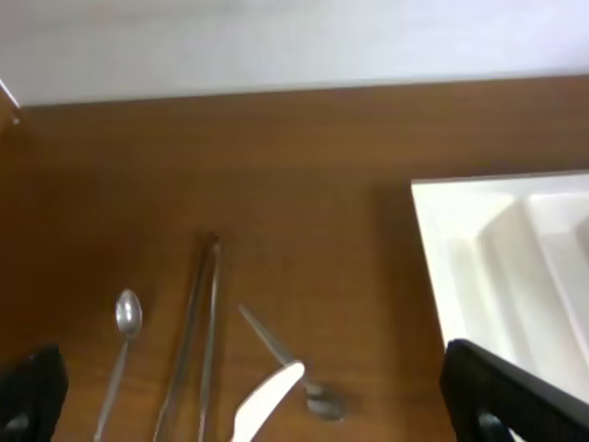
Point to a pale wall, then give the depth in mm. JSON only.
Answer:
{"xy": [292, 50], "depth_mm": 526}

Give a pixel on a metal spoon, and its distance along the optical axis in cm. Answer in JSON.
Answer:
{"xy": [123, 322], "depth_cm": 37.4}

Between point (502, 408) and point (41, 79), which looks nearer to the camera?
point (502, 408)

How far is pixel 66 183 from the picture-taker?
0.50 meters

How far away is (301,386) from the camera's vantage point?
1.127 ft

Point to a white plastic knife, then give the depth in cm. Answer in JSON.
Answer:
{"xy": [261, 405], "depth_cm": 33.4}

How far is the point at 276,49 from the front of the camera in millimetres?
525

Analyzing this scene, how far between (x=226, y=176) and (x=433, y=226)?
0.808 feet

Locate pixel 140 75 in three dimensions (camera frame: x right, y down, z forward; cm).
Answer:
(-22.5, -21.2, 56.2)

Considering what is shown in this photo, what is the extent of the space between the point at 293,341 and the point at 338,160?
22.4 cm

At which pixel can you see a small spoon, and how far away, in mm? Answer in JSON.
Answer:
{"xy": [324, 403], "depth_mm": 333}

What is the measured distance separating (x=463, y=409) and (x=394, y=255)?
12.70 inches

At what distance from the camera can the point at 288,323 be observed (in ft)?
1.23

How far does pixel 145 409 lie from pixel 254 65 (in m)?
0.44

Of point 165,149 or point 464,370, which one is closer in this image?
point 464,370

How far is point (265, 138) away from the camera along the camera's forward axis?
51.6cm

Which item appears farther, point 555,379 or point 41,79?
point 41,79

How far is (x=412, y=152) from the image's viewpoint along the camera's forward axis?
48.0 cm

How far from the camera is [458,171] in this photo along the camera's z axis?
0.46m

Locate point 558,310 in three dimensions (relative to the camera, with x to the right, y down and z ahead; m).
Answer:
(0.200, 0.068, 0.320)

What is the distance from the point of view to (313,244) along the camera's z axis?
422mm
